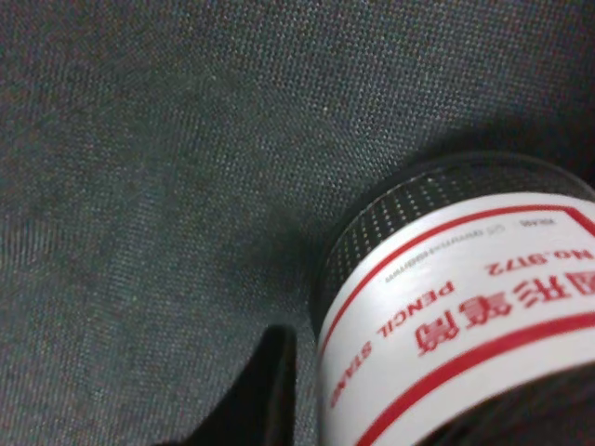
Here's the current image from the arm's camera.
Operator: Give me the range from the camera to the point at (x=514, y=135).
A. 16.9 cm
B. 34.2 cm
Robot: A
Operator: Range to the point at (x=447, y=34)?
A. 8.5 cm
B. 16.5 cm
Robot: B
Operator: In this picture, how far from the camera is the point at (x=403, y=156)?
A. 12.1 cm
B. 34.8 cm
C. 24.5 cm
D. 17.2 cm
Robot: D
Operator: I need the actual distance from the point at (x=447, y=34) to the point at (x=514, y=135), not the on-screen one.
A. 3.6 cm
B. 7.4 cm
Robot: A
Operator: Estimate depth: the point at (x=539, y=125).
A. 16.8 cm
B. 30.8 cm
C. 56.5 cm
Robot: A
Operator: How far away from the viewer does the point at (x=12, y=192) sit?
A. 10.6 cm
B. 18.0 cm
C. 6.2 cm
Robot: B
